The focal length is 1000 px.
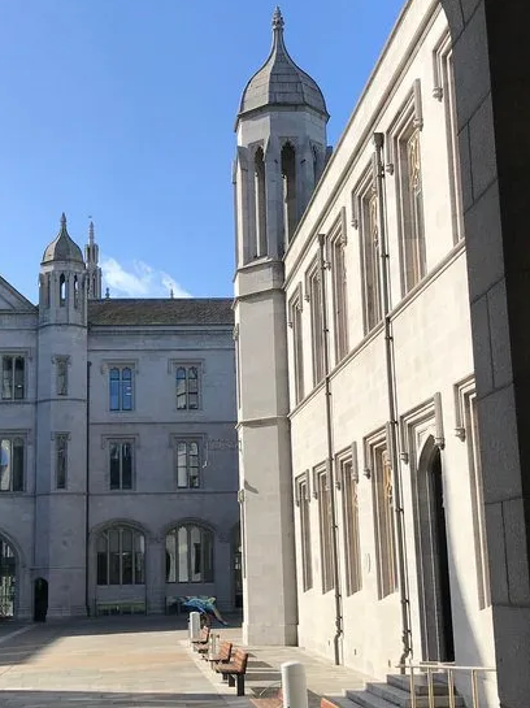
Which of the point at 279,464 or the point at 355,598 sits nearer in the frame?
the point at 355,598

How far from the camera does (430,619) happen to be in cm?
1450

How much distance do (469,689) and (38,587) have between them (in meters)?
30.9

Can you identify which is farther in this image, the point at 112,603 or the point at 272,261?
the point at 112,603

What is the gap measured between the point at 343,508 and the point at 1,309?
26389mm

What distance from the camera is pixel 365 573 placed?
1803cm

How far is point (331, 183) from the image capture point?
20422mm

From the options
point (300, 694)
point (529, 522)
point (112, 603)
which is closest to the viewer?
point (529, 522)

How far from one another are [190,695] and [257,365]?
12.6 metres

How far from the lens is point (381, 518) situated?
17664 mm

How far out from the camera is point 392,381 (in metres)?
15.9

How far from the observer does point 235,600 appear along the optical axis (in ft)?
138

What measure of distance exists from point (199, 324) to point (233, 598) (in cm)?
1200

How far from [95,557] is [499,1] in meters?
39.8

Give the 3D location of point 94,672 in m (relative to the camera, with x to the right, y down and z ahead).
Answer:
(-3.30, 6.15, 18.99)

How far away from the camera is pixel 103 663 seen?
20.9m

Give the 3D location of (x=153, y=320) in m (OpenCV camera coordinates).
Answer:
(-4.98, -1.51, 44.41)

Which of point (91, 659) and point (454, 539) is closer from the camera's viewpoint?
point (454, 539)

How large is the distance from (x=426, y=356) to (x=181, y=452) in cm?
2972

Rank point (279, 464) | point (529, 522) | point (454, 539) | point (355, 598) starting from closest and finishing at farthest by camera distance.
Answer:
point (529, 522), point (454, 539), point (355, 598), point (279, 464)

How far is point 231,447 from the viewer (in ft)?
142

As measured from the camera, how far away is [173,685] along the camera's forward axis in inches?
648

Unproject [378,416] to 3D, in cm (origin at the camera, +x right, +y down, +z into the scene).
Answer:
(189, 105, 1688)
